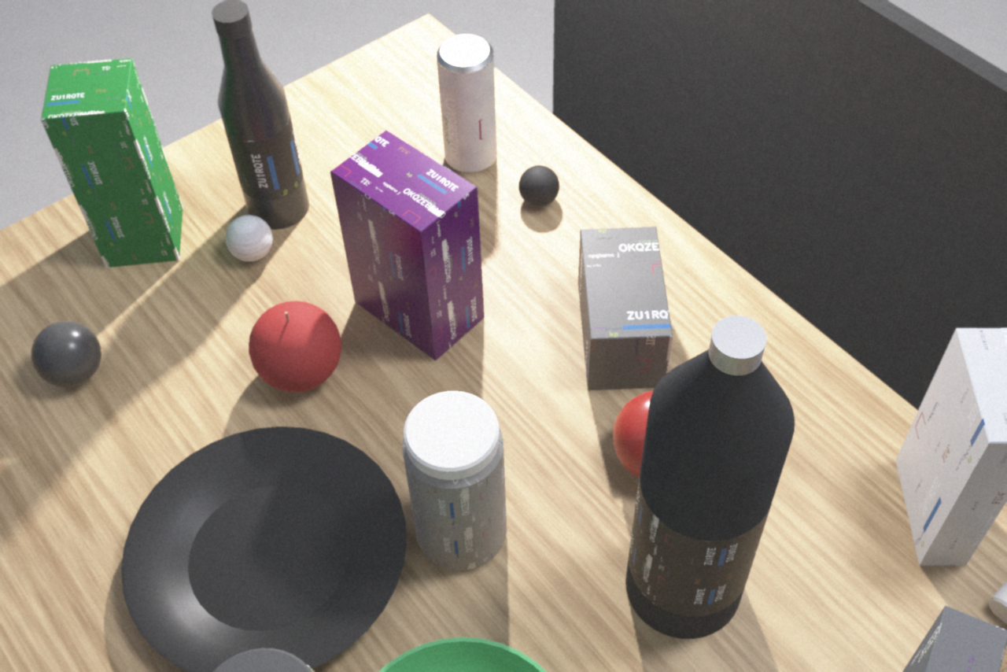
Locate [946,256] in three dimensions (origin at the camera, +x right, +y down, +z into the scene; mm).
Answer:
(432, -78, 1153)

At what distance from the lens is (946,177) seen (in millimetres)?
1098

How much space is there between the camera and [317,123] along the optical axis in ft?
4.011

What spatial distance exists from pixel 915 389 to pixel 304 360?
2.297 feet

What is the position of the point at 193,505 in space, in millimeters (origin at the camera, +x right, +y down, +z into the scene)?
(-247, 135, 941)

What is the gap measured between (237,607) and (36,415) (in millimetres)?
266

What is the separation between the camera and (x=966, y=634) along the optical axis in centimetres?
68.5

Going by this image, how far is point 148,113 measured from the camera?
1044 mm

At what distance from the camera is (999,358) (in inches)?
31.74

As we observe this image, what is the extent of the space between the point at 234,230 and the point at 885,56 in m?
0.616

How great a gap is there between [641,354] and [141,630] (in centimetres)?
44.2

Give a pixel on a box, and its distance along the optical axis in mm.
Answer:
[114,160], 1004 mm

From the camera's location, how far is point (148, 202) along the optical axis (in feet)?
3.434

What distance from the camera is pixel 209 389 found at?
1021 millimetres

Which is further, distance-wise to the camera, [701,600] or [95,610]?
[95,610]

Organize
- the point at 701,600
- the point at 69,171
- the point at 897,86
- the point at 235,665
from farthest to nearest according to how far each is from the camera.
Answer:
1. the point at 897,86
2. the point at 69,171
3. the point at 701,600
4. the point at 235,665

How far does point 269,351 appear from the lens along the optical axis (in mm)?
967

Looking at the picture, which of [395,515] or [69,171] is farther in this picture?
[69,171]

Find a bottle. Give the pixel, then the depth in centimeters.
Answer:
(258, 123), 102.7 centimeters
